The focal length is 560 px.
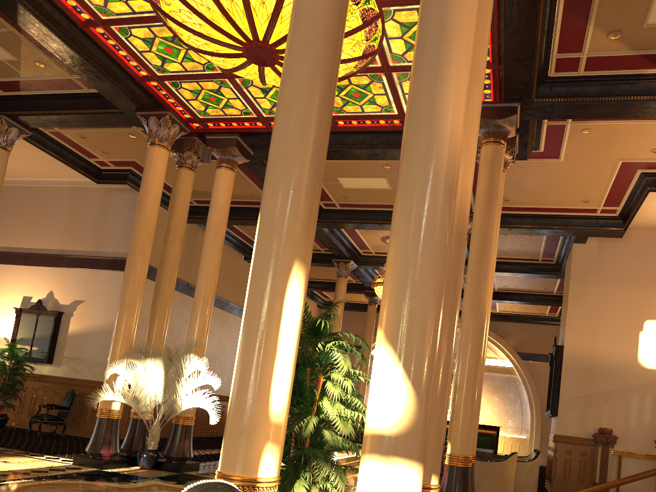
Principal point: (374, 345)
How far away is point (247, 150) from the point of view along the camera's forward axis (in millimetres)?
10210

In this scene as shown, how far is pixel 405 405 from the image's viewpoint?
2.89m

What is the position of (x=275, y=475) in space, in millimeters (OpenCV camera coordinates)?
(-536, 737, 3146)

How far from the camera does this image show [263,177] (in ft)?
37.9

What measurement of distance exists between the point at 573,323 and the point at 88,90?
10955mm

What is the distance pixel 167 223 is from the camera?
33.0 ft

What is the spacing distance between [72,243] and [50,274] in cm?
96

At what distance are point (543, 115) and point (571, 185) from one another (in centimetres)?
320

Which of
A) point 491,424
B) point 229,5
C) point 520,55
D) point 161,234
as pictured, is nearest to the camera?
point 229,5

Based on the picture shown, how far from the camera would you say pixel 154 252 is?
14145 millimetres

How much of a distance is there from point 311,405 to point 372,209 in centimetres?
1025

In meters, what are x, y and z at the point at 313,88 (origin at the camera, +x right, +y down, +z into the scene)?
(-0.37, -1.53, 3.32)

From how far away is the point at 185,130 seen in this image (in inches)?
382

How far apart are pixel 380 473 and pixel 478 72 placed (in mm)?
2951

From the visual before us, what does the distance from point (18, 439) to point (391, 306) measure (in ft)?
36.4

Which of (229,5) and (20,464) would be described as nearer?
(229,5)

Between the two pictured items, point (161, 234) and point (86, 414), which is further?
point (161, 234)

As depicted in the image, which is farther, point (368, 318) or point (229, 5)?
point (368, 318)

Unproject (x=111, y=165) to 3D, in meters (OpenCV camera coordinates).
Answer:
(-5.97, -4.07, 12.63)

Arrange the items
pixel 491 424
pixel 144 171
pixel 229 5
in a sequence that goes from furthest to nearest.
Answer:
pixel 491 424
pixel 144 171
pixel 229 5

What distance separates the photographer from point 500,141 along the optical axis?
7.98 m

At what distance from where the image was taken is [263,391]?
3098 mm

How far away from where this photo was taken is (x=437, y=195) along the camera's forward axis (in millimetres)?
3035
